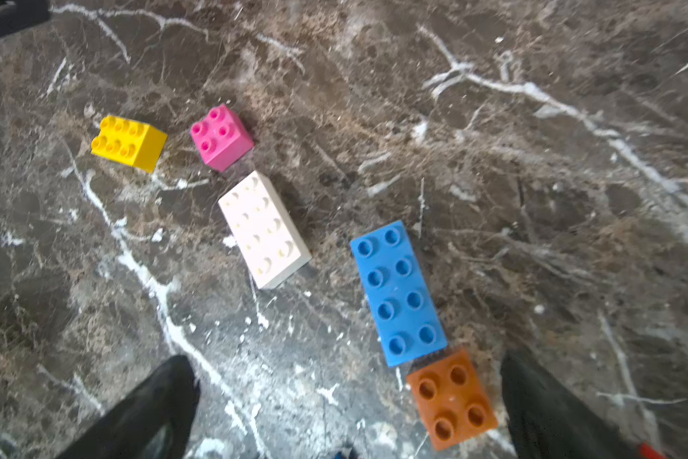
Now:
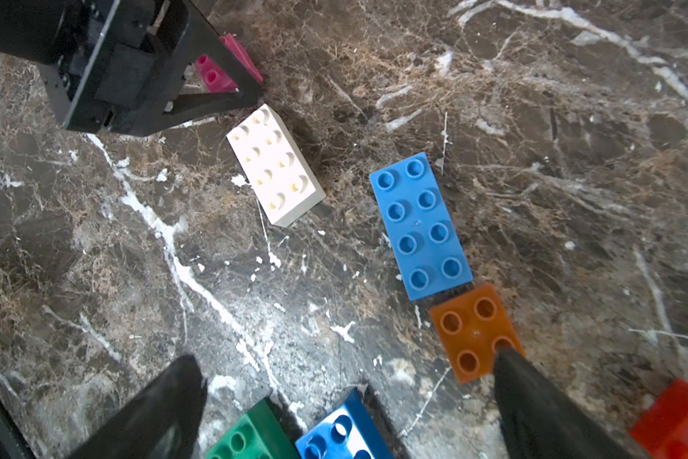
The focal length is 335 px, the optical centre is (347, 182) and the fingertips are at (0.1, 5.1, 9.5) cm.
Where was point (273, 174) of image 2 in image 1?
[261, 239]
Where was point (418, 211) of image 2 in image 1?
[395, 278]
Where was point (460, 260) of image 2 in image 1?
[435, 327]
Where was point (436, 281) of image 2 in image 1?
[412, 348]
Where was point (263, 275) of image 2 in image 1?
[252, 336]
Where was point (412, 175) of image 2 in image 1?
[389, 243]
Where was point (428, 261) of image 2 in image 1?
[404, 327]
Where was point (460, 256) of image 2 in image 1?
[434, 323]
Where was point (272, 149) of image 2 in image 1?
[260, 215]
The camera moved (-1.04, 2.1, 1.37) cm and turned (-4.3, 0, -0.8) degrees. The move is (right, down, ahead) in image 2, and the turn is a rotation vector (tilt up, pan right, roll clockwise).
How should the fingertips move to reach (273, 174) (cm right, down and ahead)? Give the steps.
Same point in image 1: (261, 239)
Lens distortion: small, but non-square pixels can throw off triangulation
Depth by eye: about 19.5 cm
Right of the camera = (x - centre x) * depth / focal length = (273 - 347) * 19.5 / 335 = -4.3 cm
Down from the camera = (y - centre y) * depth / focal length = (174 - 182) * 19.5 / 335 = -0.5 cm
From the fingertips = (right, down, depth) - fingertips = (-4.3, -0.5, 19.5) - (0.1, 5.1, 9.5) = (-4.4, -5.6, 10.0) cm
Is that point where the fingertips would close? no
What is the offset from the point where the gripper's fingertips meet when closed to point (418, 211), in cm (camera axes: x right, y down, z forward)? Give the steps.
Same point in image 1: (395, 278)
Lens distortion: small, but non-square pixels can throw off triangulation
Depth by eye: about 16.8 cm
Right of the camera: about 3.6 cm
Down from the camera: about 1.3 cm
From the fingertips = (right, down, depth) - fingertips = (3.6, 1.3, 16.8) - (0.1, 5.1, 9.5) = (3.5, -3.8, 7.3) cm
Is that point where the fingertips would close? no
